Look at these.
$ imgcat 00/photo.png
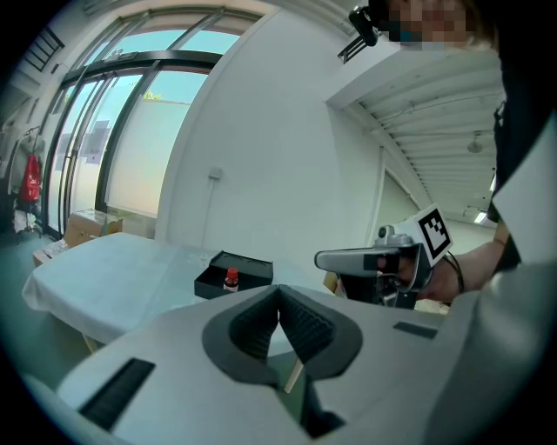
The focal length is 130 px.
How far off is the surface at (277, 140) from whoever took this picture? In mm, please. About 1016 millimetres.
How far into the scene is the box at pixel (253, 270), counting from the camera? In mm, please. About 497 millimetres.
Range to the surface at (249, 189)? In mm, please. About 1007 millimetres.
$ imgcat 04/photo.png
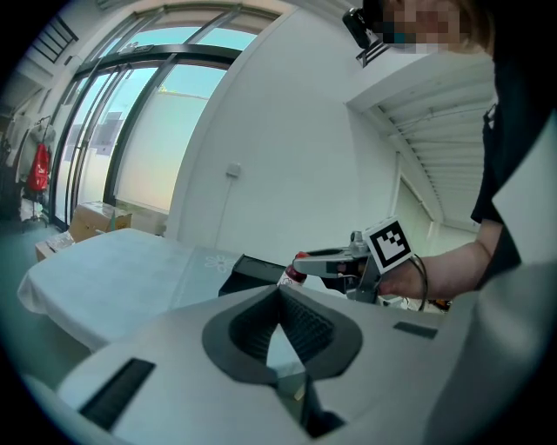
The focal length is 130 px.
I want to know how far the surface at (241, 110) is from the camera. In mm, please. About 818 millimetres.
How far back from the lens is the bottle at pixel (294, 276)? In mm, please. About 226 millimetres.
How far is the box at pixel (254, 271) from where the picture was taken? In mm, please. About 450 millimetres.
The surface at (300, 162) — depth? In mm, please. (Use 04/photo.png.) About 1014 millimetres.
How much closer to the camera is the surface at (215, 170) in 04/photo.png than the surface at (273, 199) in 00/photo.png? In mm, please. 231 millimetres.
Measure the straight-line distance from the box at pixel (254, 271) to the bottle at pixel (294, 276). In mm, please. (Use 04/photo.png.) About 266 millimetres.
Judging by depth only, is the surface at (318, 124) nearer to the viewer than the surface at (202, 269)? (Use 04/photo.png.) No.
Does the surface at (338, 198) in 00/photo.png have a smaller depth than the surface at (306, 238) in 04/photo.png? No.
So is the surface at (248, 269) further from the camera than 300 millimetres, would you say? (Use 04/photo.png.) Yes.
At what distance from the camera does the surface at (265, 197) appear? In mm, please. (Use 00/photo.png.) About 1053 millimetres.
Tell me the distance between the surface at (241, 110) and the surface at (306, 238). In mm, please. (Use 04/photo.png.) About 1195 millimetres.
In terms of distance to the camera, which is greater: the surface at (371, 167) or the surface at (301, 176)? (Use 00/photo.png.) The surface at (371, 167).
